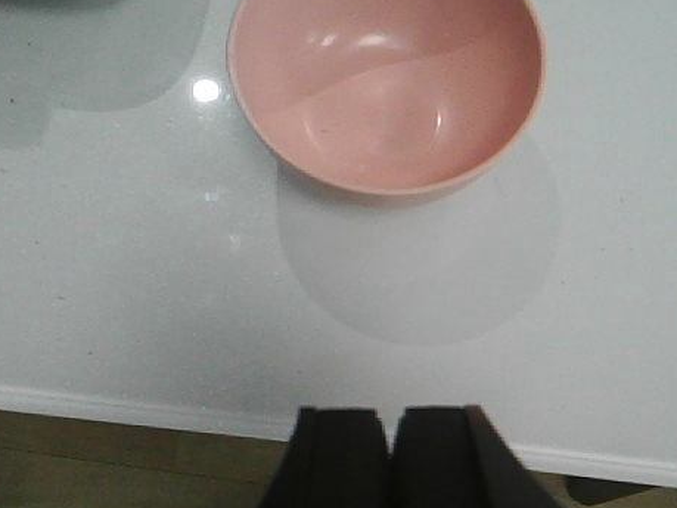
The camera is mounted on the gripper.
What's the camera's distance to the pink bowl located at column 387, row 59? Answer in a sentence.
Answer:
The depth at the pink bowl located at column 387, row 59 is 14.1 inches.
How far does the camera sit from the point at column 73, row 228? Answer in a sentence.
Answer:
The distance from the camera to the point at column 73, row 228 is 13.6 inches.
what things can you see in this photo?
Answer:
a pink bowl on a shiny white surface, with dark gripper fingers at the bottom edge and a bit of brown floor.
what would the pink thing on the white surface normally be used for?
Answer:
holding or serving food
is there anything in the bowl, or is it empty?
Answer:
it's empty
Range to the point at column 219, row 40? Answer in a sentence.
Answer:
The depth at the point at column 219, row 40 is 15.0 inches.
